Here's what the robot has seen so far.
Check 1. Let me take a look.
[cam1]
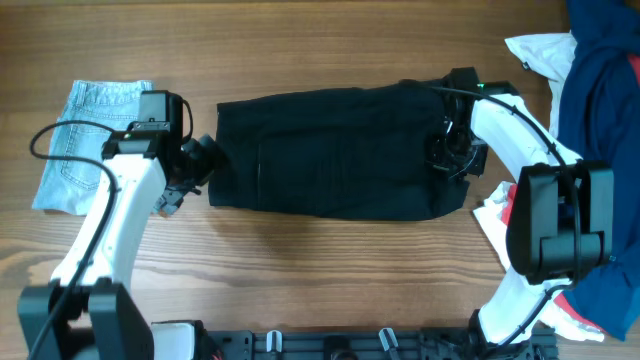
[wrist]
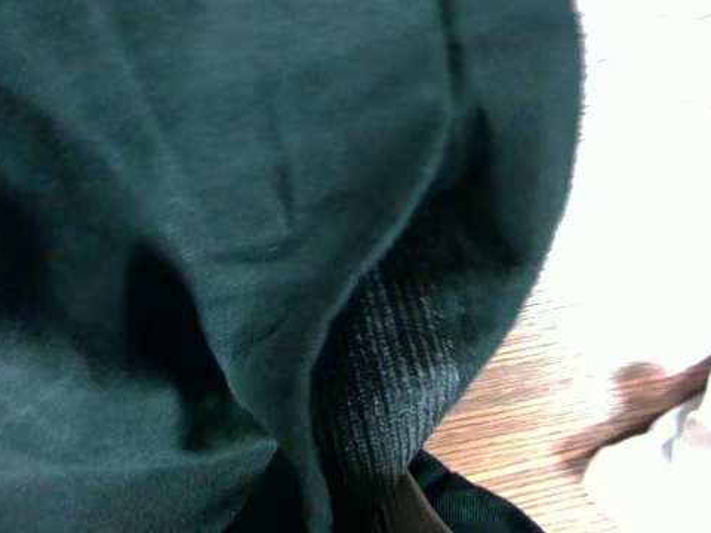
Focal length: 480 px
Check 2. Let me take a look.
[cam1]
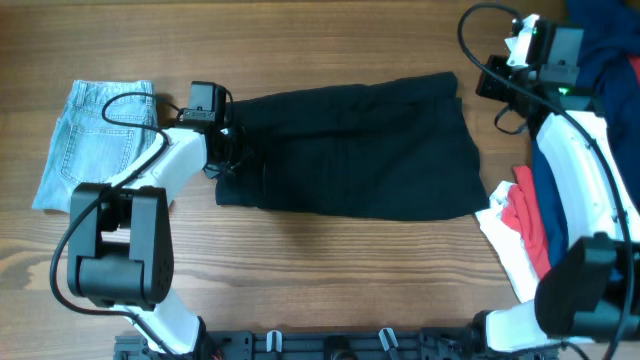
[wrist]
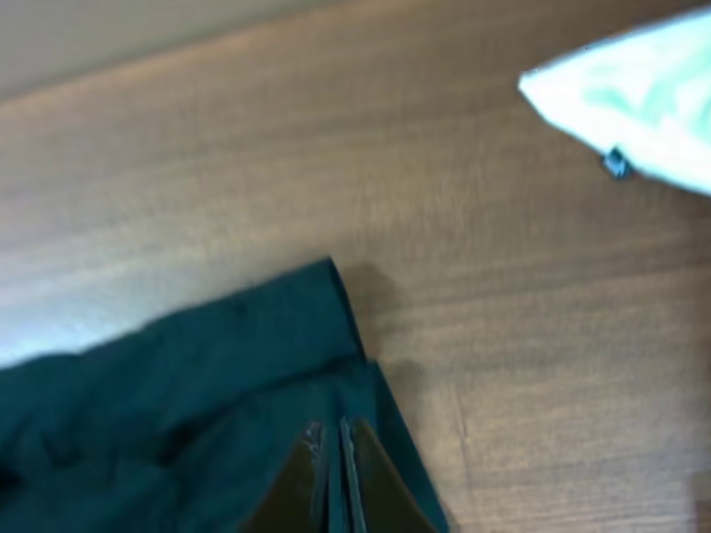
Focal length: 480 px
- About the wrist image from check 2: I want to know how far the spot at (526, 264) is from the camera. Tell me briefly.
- Roughly 278 mm.
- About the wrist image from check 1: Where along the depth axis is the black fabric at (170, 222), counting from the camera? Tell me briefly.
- It's roughly 101 mm from the lens.
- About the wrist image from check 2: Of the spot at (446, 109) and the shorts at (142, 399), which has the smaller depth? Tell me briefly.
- The closer one is the shorts at (142, 399).
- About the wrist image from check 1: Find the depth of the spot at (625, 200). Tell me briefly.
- About 101 mm.
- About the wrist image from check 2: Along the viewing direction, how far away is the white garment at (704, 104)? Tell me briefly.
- It's roughly 272 mm from the lens.
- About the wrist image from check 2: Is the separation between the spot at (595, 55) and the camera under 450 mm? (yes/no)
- Yes
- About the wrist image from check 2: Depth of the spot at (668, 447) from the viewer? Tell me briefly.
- Estimated at 242 mm.
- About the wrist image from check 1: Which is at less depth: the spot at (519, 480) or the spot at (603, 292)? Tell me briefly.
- Going with the spot at (603, 292).
